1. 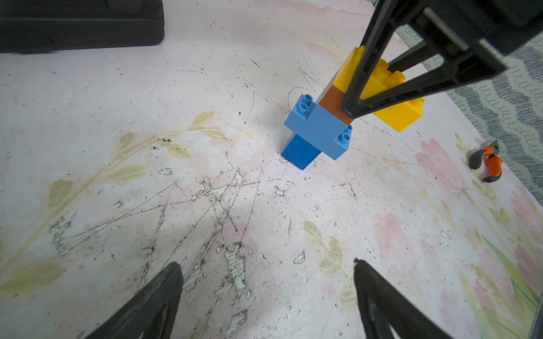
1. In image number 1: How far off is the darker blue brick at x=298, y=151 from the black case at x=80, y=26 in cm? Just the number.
23.5
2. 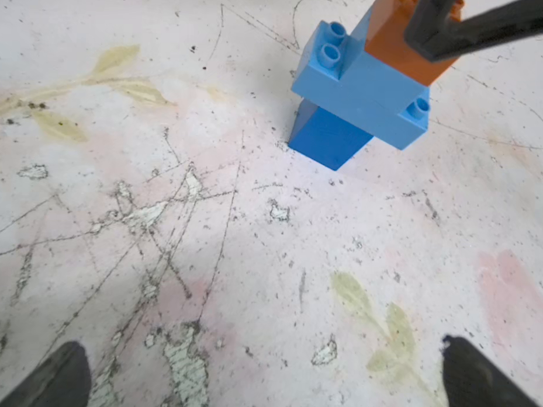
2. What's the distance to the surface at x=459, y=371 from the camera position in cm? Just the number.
9.5
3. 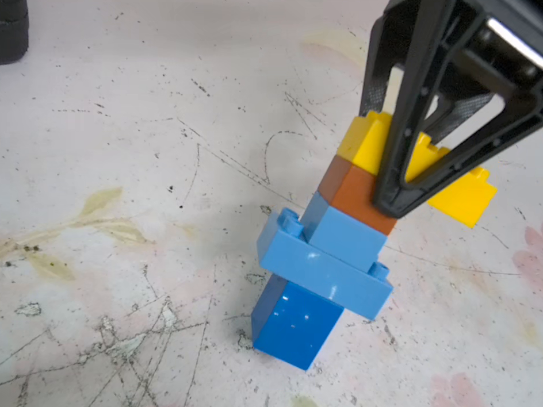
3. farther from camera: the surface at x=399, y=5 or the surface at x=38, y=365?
surface at x=399, y=5
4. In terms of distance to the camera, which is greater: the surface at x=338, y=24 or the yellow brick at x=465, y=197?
surface at x=338, y=24
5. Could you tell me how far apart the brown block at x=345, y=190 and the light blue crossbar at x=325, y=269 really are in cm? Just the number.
3.6
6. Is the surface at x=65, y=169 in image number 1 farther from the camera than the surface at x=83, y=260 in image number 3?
no
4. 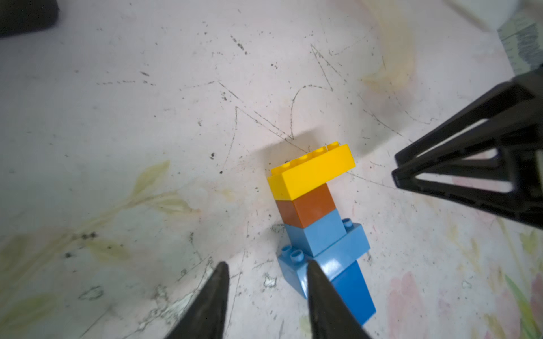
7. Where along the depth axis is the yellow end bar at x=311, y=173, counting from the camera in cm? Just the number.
13.8
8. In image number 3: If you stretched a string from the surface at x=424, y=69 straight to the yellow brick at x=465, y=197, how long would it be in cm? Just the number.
6.2
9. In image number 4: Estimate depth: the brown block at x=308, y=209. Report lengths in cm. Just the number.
13.4
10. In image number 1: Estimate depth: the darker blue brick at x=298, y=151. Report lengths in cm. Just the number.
20.8
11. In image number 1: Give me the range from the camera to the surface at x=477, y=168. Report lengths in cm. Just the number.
36.5
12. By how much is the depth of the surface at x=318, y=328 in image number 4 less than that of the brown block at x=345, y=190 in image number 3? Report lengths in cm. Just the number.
9.7
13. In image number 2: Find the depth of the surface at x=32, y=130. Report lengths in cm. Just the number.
16.9
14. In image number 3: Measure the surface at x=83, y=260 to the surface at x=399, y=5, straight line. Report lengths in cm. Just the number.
19.4
